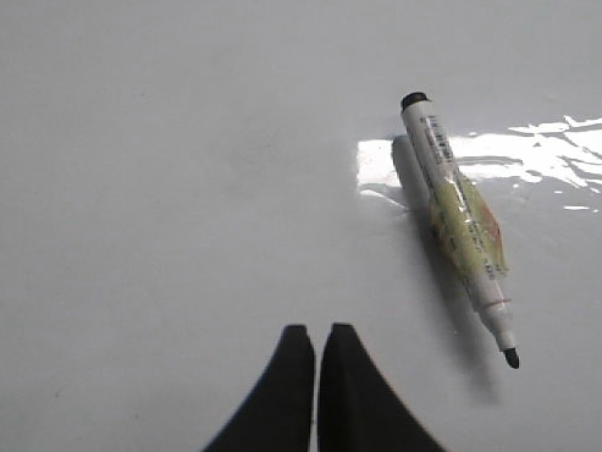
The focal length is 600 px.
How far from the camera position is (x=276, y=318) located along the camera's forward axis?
0.268 m

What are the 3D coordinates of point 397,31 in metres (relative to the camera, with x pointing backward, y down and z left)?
(-0.326, -0.107, -0.053)

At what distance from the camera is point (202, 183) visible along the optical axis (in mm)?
295

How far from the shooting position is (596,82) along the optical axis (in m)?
0.312

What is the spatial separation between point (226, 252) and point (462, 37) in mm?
173

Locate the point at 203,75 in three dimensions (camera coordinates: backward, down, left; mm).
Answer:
(-318, -80, 52)

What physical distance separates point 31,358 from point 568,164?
26.3 cm

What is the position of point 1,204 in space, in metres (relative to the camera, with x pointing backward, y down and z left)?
(-0.292, -0.010, 0.142)

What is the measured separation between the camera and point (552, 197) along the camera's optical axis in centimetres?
28.8

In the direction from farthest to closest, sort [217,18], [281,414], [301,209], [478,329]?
[217,18] > [301,209] > [478,329] > [281,414]

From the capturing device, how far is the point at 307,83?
12.39 inches

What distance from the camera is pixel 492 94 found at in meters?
0.310

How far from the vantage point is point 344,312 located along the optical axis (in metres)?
0.268

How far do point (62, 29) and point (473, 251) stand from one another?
0.810ft

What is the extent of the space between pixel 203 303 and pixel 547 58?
0.721ft

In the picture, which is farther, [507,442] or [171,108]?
[171,108]

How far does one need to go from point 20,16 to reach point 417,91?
0.221 m

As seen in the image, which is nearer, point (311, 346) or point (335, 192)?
point (311, 346)

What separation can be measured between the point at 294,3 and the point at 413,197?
0.439ft

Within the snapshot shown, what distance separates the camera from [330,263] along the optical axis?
0.276m

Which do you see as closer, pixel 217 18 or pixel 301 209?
pixel 301 209

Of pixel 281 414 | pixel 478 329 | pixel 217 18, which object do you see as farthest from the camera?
pixel 217 18

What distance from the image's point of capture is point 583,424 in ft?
0.821
